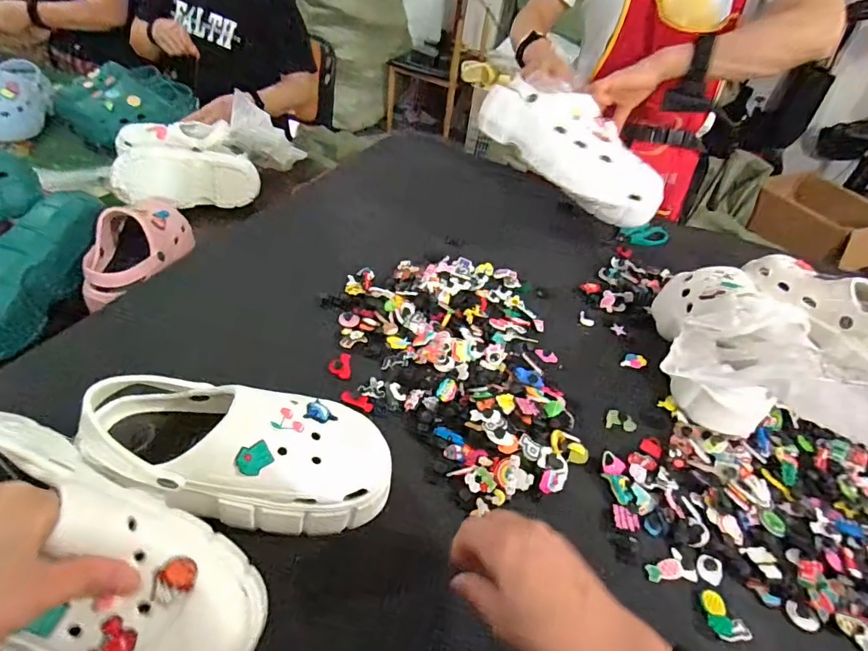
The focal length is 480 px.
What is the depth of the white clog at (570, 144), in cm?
71.4
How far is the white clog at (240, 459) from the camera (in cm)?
39.8
